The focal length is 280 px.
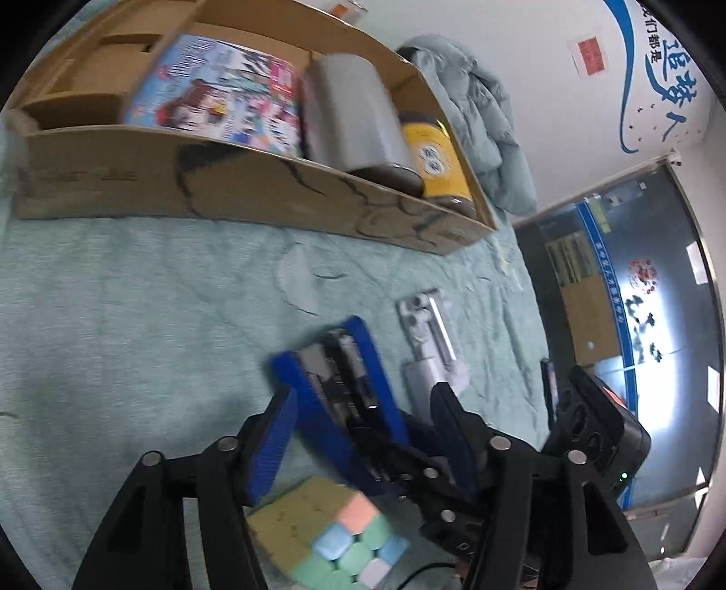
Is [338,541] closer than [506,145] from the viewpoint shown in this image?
Yes

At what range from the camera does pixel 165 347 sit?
13.1 centimetres

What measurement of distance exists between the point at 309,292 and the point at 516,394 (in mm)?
407

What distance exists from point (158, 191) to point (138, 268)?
0.048 m

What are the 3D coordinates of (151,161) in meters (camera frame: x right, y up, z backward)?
(-0.109, 0.078, -0.095)

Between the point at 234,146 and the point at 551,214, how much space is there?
305.7 centimetres

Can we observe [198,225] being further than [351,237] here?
No

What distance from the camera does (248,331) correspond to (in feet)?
0.561

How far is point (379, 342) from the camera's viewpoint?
0.245 meters

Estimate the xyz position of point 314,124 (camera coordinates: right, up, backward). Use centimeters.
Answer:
(-4.0, 15.4, -18.7)

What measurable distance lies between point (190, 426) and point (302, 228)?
17.0cm

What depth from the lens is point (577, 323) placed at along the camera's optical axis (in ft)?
6.992

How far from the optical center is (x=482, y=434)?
0.078 metres

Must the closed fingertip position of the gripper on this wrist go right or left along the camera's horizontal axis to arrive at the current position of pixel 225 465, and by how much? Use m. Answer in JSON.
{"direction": "left", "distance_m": 0.039}

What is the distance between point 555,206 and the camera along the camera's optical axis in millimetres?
2180

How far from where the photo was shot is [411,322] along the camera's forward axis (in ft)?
0.892

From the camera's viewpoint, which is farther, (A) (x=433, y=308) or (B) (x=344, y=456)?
(A) (x=433, y=308)

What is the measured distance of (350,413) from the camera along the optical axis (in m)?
0.176

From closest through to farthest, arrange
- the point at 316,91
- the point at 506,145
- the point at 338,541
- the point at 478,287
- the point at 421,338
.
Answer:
the point at 338,541, the point at 316,91, the point at 421,338, the point at 478,287, the point at 506,145

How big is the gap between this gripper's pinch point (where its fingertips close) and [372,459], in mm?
70

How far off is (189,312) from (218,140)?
0.331 feet

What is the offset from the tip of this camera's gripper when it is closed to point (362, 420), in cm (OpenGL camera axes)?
(-0.1, -3.6, -4.5)

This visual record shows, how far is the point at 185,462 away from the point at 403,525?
0.757 ft

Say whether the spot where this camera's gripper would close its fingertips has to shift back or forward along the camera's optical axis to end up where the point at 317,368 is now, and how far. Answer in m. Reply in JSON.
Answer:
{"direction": "forward", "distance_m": 0.045}

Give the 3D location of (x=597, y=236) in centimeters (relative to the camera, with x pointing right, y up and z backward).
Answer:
(224.3, 74.6, -189.6)

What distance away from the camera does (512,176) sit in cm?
56.6

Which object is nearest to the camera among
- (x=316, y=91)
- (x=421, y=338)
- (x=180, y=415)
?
(x=180, y=415)
